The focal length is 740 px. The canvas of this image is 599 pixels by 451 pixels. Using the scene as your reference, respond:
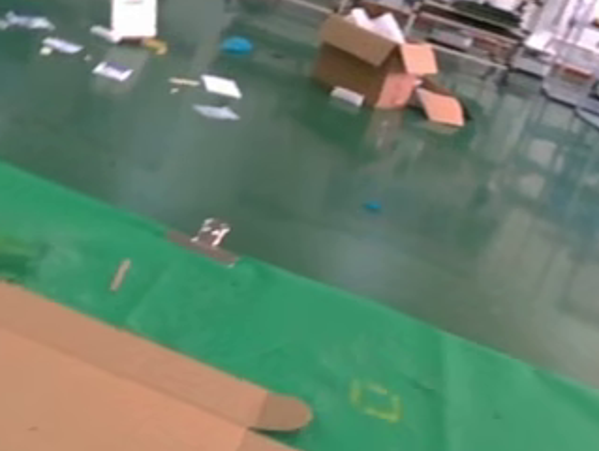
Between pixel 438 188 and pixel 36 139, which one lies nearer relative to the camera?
pixel 36 139

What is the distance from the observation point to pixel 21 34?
367.4cm

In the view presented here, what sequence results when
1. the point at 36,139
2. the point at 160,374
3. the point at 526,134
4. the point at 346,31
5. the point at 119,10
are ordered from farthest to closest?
the point at 526,134 > the point at 346,31 > the point at 119,10 > the point at 36,139 > the point at 160,374

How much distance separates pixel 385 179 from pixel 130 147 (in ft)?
4.337

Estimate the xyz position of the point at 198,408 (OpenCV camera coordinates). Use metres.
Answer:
(-0.071, 0.126, 0.513)

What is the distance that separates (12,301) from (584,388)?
0.525m

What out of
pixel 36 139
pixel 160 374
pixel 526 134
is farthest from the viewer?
pixel 526 134

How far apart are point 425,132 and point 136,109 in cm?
196.4

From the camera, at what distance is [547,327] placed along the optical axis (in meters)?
2.850

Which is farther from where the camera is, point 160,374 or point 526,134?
point 526,134

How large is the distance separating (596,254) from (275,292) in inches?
133.82

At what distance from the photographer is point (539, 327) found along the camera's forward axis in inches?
111.22

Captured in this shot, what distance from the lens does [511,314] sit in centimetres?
284.0

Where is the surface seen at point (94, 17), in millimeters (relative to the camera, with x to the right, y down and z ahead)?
(-1249, -1266, 4348)

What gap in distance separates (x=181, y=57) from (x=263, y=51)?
32.65 inches

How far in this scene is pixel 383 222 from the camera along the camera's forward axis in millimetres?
3165

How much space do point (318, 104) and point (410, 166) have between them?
0.716m

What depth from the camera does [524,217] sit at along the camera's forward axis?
3.875 meters

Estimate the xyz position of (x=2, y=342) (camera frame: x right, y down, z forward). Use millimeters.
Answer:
(-203, 80, 495)

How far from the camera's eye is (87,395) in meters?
0.475

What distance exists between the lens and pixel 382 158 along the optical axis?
3.918 meters

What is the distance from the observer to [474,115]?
514.4cm

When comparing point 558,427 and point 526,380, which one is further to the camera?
point 526,380
